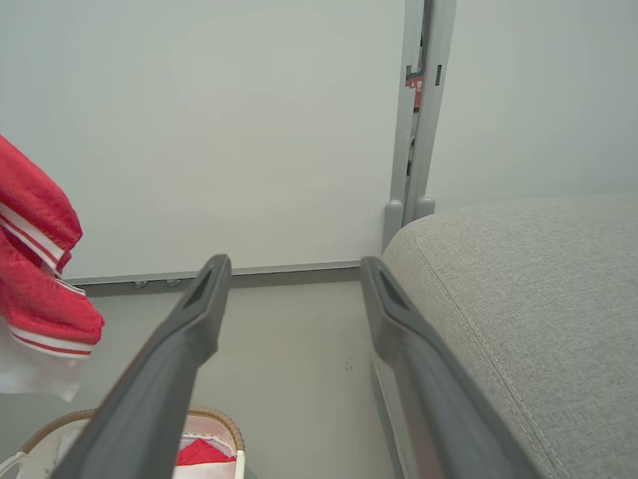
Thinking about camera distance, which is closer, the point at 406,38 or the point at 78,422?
the point at 78,422

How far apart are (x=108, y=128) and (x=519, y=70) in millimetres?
803

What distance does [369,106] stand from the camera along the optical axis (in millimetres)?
664

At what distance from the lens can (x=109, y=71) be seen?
581 millimetres

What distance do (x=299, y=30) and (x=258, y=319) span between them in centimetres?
60.1

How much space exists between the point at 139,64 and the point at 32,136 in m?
0.286

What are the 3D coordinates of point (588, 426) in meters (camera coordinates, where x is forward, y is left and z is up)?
(0.208, -0.173, -0.119)

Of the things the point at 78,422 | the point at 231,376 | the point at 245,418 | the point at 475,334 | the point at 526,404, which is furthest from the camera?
the point at 231,376

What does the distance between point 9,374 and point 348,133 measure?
64.4 centimetres

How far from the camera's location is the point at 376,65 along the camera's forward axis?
0.630 meters

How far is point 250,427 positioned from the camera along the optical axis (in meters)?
0.544

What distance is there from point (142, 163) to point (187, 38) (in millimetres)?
259

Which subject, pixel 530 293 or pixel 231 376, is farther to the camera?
pixel 231 376

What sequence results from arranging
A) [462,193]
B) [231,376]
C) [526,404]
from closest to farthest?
[526,404]
[231,376]
[462,193]

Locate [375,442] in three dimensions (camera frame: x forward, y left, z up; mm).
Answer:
(526, -96, -338)

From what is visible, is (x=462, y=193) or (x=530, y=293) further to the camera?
(x=462, y=193)

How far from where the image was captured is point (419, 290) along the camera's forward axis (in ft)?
1.248

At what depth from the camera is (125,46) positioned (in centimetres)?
56.6

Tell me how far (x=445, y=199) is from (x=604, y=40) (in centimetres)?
38.4

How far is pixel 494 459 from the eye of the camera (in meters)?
0.052

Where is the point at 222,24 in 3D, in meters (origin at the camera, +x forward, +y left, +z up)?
(0.569, 0.167, 0.375)

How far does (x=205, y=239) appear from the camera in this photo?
2.531 feet

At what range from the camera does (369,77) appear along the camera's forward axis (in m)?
0.638
